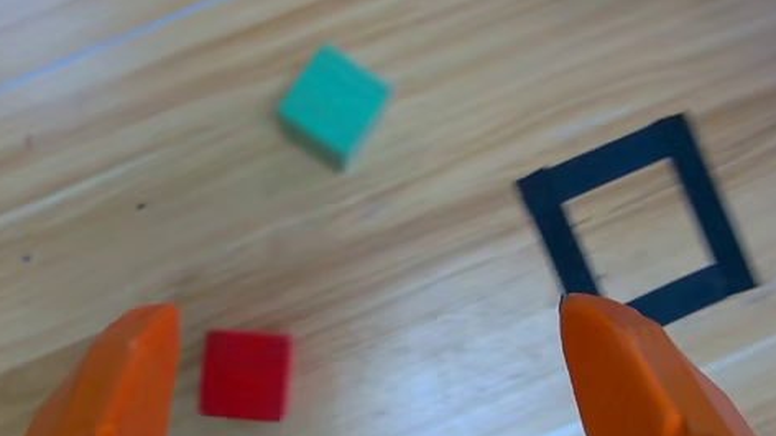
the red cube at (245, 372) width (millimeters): 42
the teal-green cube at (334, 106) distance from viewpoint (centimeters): 31
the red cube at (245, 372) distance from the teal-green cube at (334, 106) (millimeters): 133
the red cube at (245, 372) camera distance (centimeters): 31
